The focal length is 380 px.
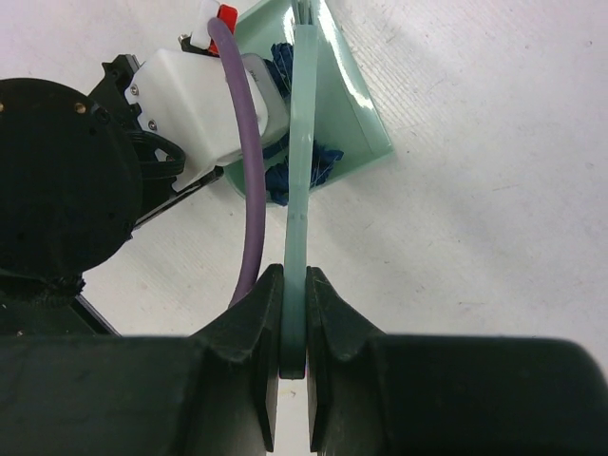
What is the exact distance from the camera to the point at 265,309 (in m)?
0.097

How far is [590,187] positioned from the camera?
0.278m

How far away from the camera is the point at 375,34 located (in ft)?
0.941

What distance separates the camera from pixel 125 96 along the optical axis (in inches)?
7.74

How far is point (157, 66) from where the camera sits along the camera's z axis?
0.540 ft

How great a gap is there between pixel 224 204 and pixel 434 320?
21.4cm

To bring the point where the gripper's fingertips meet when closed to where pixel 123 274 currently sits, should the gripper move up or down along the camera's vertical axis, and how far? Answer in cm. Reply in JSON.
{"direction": "down", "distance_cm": 3.0}

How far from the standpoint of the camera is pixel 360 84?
297mm

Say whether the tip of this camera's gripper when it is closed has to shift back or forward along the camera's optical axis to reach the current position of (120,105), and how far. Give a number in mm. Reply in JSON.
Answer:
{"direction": "forward", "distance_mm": 46}

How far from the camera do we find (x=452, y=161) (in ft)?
0.968

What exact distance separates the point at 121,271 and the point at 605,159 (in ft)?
1.434

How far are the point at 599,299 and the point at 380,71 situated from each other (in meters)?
0.250

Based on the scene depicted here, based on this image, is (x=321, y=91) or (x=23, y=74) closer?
(x=321, y=91)

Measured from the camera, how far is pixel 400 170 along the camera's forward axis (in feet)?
1.001

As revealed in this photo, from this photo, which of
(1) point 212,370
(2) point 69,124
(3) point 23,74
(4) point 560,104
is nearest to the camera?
(1) point 212,370

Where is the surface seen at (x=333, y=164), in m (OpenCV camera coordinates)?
(0.026, -0.051, 0.306)

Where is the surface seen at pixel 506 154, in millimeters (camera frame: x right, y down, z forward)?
(158, -56, 285)

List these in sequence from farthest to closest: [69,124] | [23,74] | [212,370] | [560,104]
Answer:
[23,74], [560,104], [69,124], [212,370]

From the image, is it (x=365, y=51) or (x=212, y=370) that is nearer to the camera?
(x=212, y=370)

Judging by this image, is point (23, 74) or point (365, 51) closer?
point (365, 51)

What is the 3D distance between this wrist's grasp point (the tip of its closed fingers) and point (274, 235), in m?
0.193

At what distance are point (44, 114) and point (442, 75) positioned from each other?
0.268 metres

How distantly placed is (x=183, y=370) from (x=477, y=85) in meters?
0.309

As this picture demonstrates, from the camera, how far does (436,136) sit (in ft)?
0.963

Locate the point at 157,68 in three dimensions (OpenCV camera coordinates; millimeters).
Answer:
(-64, -70, 165)

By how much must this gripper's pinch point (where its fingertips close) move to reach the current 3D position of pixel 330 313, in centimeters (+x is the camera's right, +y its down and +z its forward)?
(1.0, 0.3, -5.5)

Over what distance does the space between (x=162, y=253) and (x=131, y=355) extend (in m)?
0.360
